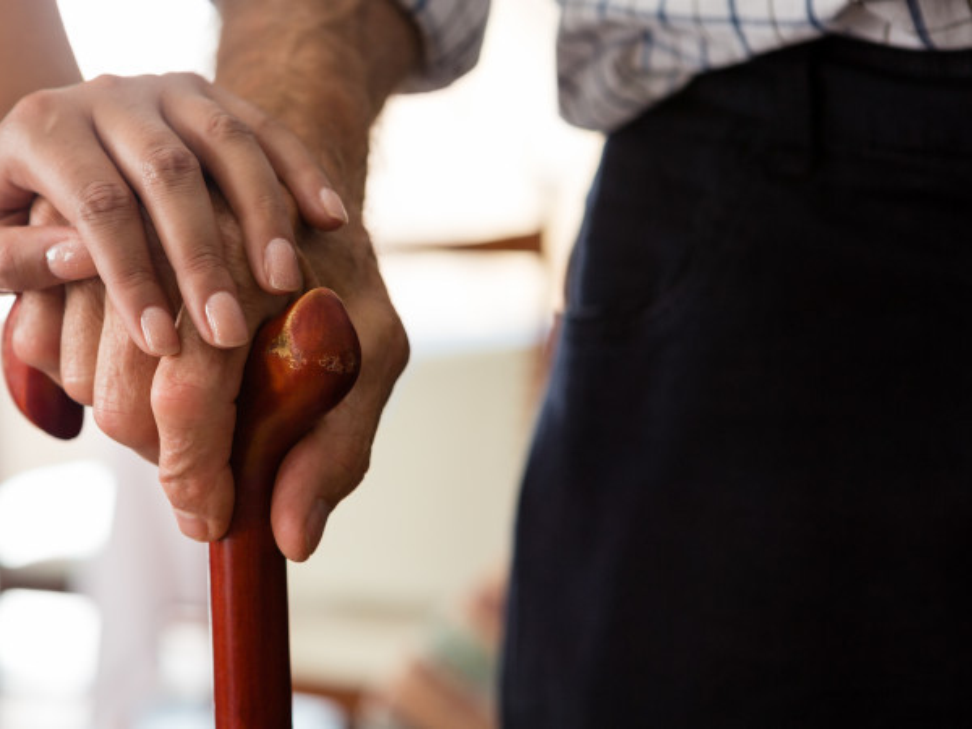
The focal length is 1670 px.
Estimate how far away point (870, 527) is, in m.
0.699
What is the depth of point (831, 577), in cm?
71.0
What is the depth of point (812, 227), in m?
0.700
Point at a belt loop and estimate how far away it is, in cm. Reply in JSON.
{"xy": [796, 115], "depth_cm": 68.9}
